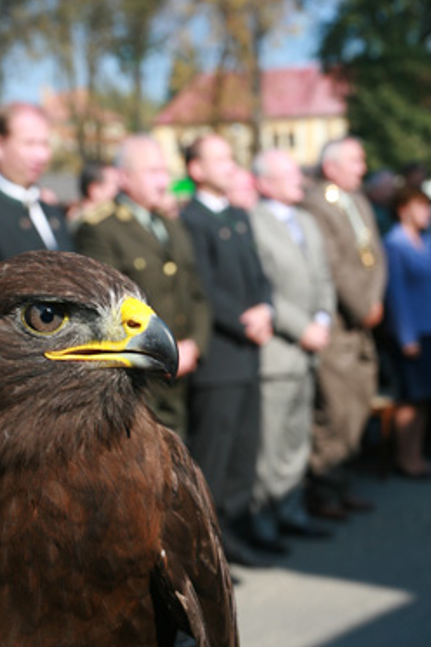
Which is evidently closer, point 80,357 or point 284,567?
point 80,357

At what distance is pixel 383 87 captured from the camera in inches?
1812

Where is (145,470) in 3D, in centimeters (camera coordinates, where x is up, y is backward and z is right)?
(-24, -185, -11)

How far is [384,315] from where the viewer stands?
8.95m

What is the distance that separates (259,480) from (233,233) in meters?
1.67

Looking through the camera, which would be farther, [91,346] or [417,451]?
[417,451]

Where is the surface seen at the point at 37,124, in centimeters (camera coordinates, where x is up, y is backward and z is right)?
(77, -451, -70)

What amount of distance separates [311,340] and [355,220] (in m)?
1.35

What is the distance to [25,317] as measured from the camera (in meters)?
1.71

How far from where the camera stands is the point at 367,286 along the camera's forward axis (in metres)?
8.12

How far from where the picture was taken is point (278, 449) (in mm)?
7306

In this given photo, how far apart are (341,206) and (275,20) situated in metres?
32.0

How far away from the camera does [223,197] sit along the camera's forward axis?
6.84 meters

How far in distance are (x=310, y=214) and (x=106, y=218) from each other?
2.40 metres

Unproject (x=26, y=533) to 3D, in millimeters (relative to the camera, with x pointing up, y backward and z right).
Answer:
(-318, -1720, -287)

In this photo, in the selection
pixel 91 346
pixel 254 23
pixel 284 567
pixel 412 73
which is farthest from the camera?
pixel 412 73

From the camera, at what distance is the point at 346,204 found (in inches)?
323

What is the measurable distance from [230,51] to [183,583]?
121 ft

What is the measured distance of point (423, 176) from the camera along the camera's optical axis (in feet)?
36.8

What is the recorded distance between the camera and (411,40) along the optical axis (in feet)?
152

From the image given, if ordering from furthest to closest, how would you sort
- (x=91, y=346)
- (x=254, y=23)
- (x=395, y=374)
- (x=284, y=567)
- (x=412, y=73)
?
1. (x=412, y=73)
2. (x=254, y=23)
3. (x=395, y=374)
4. (x=284, y=567)
5. (x=91, y=346)

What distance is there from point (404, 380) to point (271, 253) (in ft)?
7.78

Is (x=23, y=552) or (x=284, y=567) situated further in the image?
(x=284, y=567)
